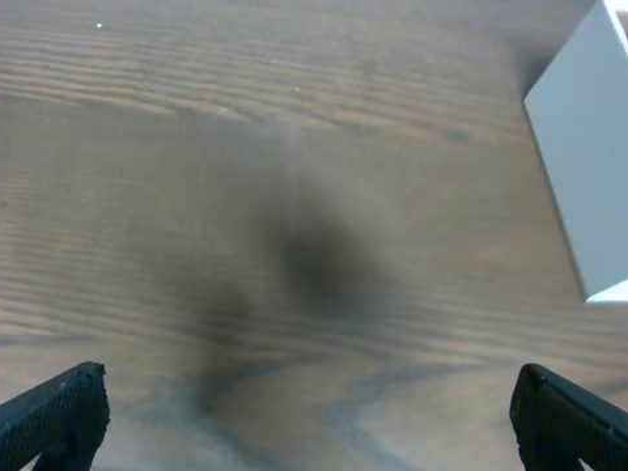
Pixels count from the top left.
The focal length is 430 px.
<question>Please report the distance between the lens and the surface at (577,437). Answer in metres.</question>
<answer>0.070 metres</answer>
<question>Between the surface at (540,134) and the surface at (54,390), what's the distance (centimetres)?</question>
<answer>38.0 centimetres</answer>
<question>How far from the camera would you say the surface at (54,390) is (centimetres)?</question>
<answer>7.9 centimetres</answer>
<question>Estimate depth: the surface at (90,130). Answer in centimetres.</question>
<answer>32.2 centimetres</answer>
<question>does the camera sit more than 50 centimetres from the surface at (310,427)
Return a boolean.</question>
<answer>false</answer>
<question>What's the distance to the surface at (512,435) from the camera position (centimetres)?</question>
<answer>25.7 centimetres</answer>
